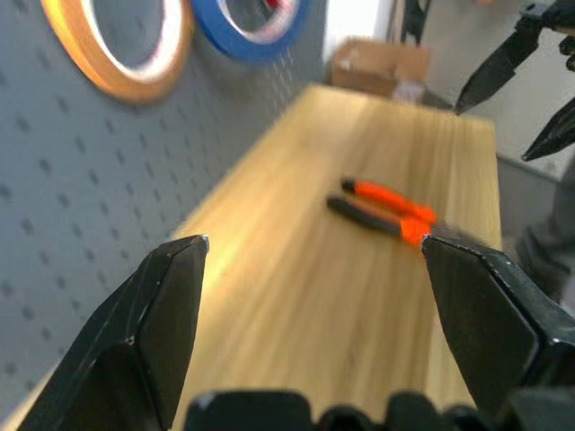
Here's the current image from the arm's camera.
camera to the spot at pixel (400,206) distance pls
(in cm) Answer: Around 35.5cm.
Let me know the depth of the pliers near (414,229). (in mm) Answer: Around 330mm.
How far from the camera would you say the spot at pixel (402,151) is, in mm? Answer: Around 452mm.
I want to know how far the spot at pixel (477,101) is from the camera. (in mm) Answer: Around 281mm.
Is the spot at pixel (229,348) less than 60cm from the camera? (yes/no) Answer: Yes.
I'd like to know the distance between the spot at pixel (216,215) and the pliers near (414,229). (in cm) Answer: Around 19.1cm.
